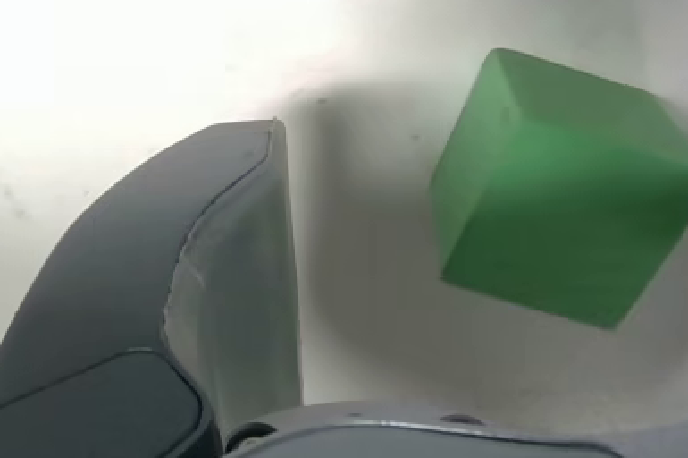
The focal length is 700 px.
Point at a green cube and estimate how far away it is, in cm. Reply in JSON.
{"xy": [569, 186], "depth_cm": 13.0}
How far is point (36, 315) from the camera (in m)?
0.082
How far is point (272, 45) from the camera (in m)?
0.166
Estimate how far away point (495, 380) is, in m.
0.210
